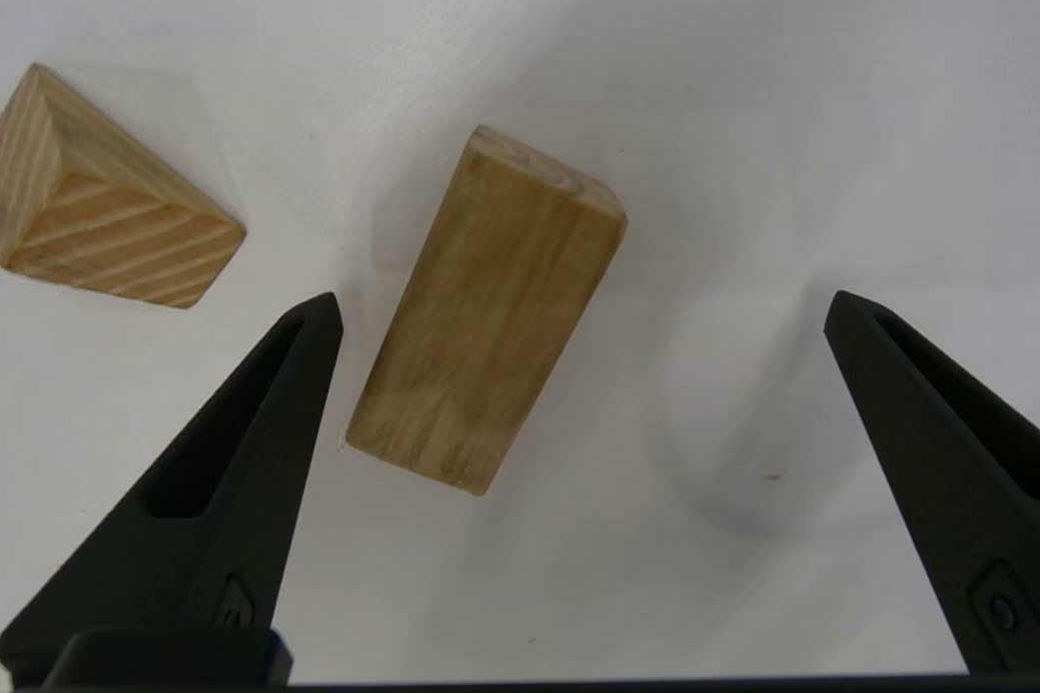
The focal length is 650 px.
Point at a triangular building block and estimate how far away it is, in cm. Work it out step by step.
Pixel: (95, 211)
Edges: (36, 280), (144, 146)
Apparent size = sqrt((144 - 36)^2 + (280 - 146)^2) = 172 px
Physical size ≈ 3.1 cm
Distance from the camera = focal length * physical size / apparent size = 650 * 3.1 / 172 = 11.7 cm
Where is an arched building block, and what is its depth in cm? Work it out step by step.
Pixel: (486, 313)
Edges: (408, 282), (564, 349)
Apparent size = sqrt((564 - 408)^2 + (349 - 282)^2) = 170 px
Physical size ≈ 2.8 cm
Distance from the camera = focal length * physical size / apparent size = 650 * 2.8 / 170 = 10.7 cm
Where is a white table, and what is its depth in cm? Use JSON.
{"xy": [898, 122], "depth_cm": 12.6}
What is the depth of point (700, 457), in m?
0.158
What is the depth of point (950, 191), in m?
0.131
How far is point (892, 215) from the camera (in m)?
0.133
